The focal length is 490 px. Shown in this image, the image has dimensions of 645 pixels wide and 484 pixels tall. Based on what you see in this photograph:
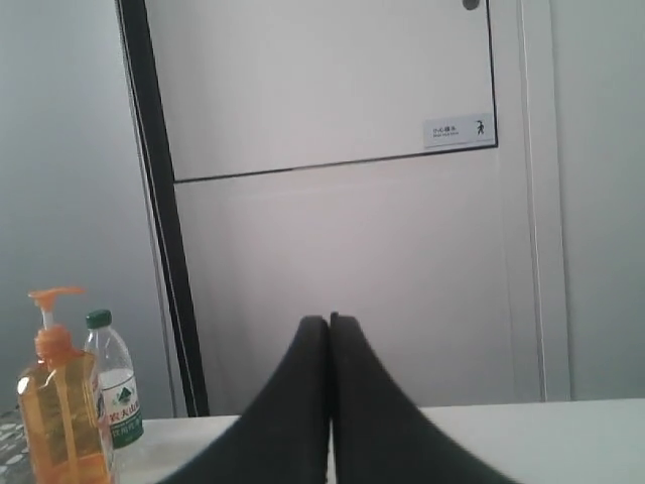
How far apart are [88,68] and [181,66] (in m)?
0.194

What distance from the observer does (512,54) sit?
1042mm

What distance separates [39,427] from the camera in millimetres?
544

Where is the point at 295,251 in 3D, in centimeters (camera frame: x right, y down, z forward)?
(-5.9, 7.5, 115.3)

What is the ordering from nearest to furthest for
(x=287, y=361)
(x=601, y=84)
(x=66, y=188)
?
(x=287, y=361), (x=601, y=84), (x=66, y=188)

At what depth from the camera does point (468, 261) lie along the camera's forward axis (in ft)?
3.627

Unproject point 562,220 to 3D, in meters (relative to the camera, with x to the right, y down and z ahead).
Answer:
(0.517, 0.002, 1.069)

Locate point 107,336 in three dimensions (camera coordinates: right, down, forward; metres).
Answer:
(-0.293, 0.160, 0.687)

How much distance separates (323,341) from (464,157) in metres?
1.039

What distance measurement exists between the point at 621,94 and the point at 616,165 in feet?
0.476

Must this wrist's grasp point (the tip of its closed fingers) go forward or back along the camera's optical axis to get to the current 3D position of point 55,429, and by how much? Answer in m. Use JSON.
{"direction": "forward", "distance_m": 0.429}

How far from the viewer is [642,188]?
1041 millimetres

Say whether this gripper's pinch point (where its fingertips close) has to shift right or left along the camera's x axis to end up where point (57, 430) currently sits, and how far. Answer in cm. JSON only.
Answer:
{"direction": "left", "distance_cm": 29.0}

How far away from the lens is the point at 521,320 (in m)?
1.109

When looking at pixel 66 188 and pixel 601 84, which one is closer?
pixel 601 84

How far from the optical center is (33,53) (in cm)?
108.9

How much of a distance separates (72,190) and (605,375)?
1250mm

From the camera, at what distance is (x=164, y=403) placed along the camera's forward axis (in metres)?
1.151

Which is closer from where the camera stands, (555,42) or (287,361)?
(287,361)

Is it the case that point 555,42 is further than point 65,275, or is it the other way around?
point 65,275

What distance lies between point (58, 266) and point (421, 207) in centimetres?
83.4

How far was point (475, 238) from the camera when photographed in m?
1.097

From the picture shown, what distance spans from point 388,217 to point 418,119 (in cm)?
22.4

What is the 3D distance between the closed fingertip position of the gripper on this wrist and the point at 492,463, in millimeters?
600

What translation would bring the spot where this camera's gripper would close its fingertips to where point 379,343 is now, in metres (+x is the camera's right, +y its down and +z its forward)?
(0.134, 0.256, 1.036)

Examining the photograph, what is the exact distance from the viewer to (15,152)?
1.123 m

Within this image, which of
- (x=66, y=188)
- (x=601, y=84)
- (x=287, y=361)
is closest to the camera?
(x=287, y=361)
